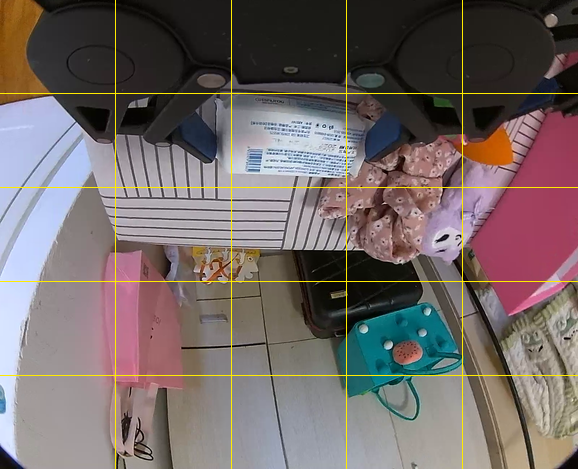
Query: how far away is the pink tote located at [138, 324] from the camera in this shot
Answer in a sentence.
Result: I'd say 0.396 meters.
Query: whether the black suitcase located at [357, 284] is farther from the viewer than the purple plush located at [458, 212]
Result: Yes
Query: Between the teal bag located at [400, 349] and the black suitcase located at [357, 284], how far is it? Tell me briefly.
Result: approx 0.230 meters
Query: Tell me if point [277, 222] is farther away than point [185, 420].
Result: No
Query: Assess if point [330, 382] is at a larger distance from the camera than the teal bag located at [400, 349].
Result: Yes
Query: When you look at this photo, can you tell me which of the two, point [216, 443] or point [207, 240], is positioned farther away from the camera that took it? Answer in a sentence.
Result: Point [216, 443] is further away.
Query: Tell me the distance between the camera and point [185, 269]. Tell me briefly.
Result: Depth: 0.877 meters.
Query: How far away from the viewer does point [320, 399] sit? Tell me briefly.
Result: Estimated at 0.695 meters.
